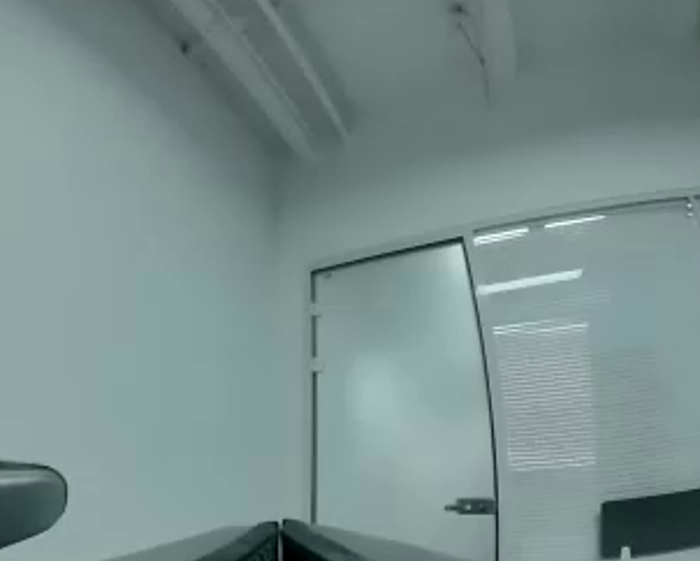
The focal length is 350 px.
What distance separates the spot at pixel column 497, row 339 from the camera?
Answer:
63.8 in
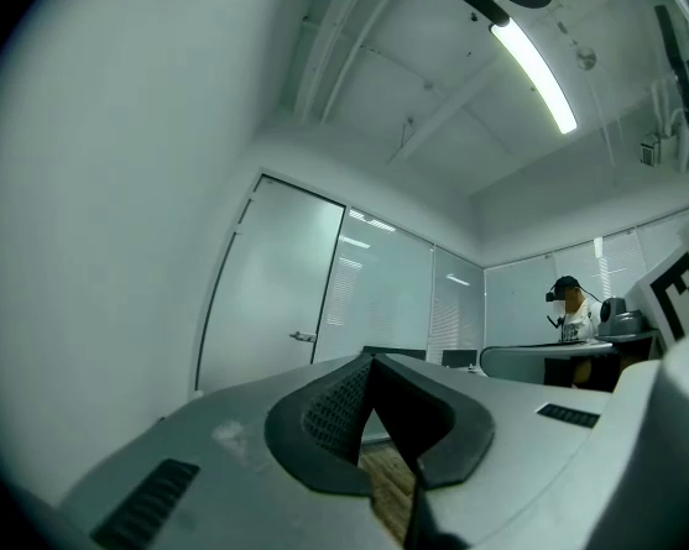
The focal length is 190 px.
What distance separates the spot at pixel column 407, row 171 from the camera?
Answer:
91.5 in
